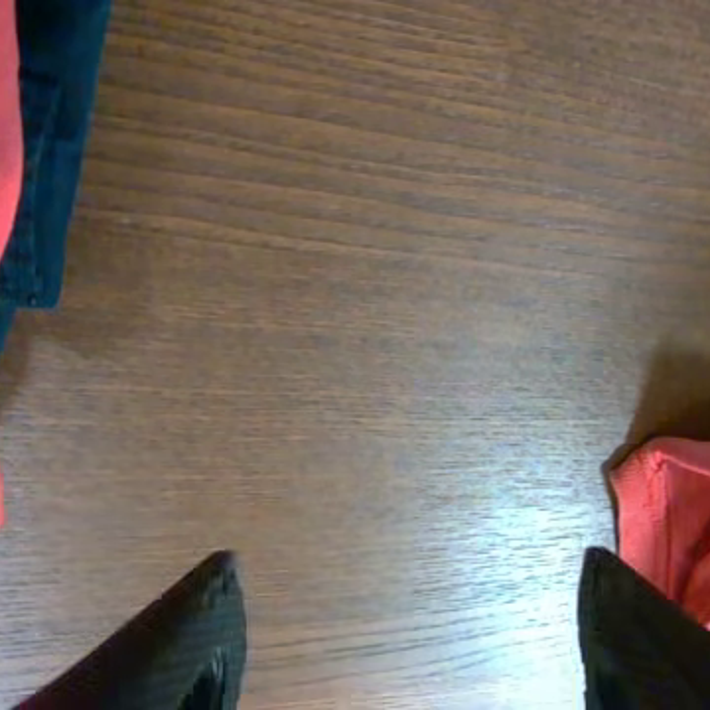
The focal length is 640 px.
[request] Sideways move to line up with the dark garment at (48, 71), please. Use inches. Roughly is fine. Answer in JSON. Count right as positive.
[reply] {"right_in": -3}
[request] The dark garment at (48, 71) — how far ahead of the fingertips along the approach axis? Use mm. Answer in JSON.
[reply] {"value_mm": 74}
